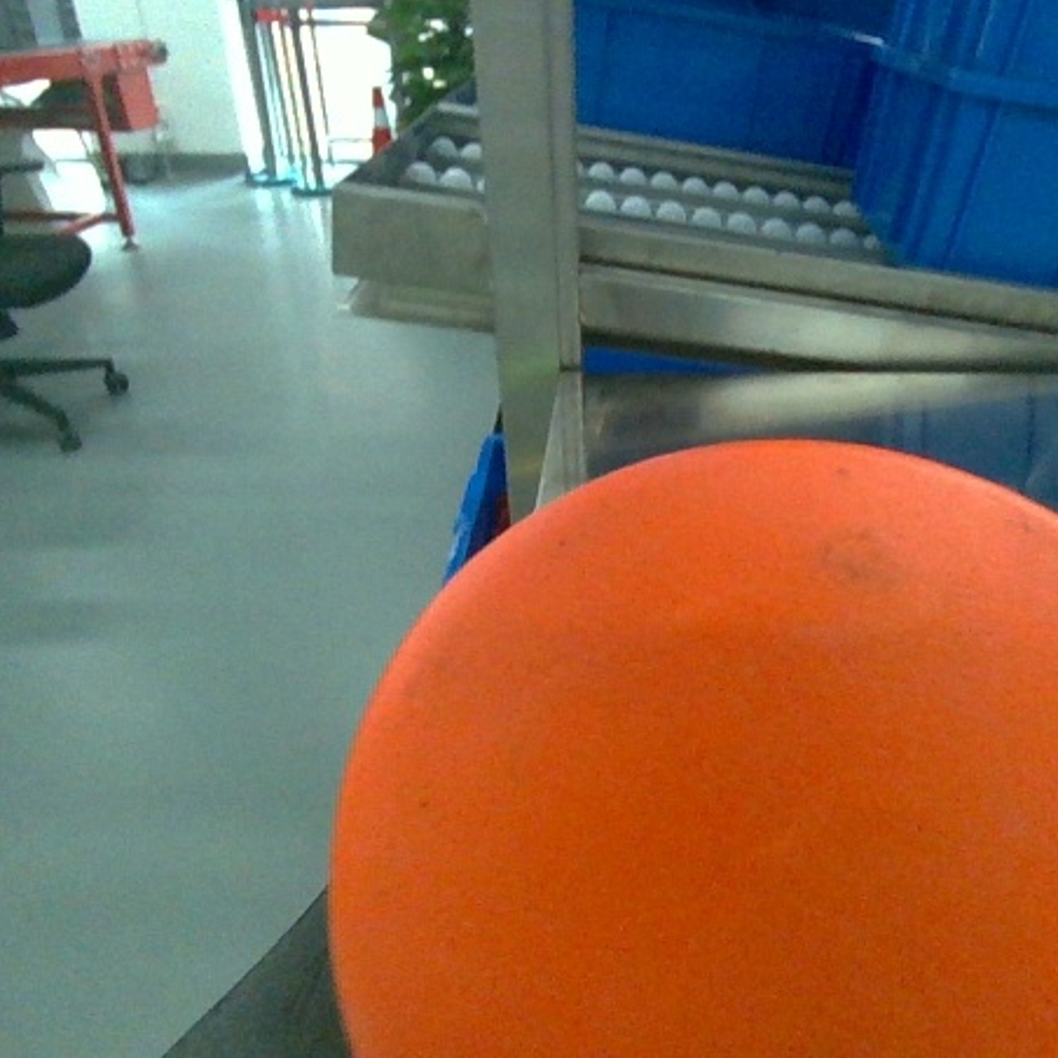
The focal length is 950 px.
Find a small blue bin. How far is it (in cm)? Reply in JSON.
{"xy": [782, 108], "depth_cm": 119.4}
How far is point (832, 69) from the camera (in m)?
1.170
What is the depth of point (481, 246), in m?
0.744
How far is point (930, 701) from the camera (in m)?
0.069
